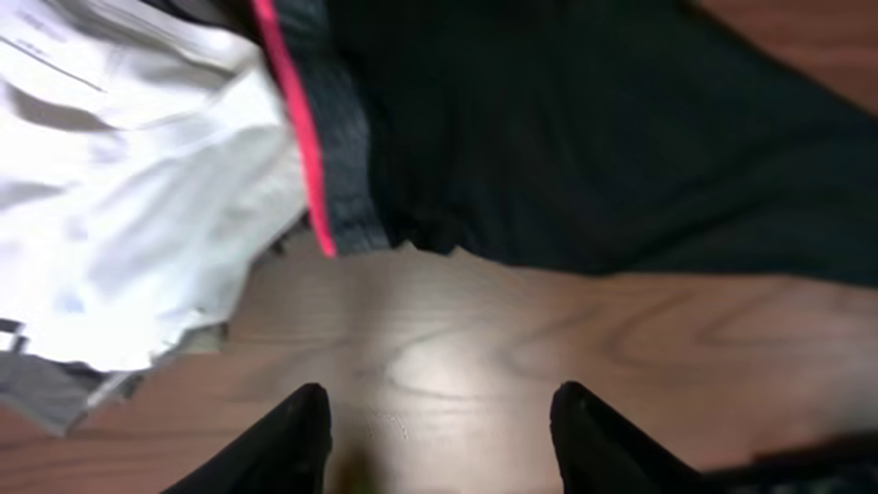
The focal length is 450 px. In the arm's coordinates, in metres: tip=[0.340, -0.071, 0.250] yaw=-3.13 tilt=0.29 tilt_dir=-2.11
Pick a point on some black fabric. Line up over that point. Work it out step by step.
Black fabric: pixel (601, 144)
Where the gripper would land: (390, 223)
Error right in the picture ≈ 0.171 m
Error up in the picture ≈ 0.059 m
Picture right, in the arm's axes = (cos(yaw), sin(yaw)) = (cos(-3.13), sin(-3.13)) = (-1.000, -0.012)
Picture up, in the arm's axes = (-sin(yaw), cos(yaw)) = (0.012, -1.000)
Move = error right × picture right + error up × picture up = 0.171 × (-1.000, -0.012) + 0.059 × (0.012, -1.000) = (-0.170, -0.061) m
New position = tip + move = (0.340, -0.071) + (-0.170, -0.061) = (0.170, -0.132) m
Distance to move = √((-0.170)² + (-0.061)²) = 0.181 m
Lined up already (within 0.02 m)? 0.181 ≥ 0.02, so no
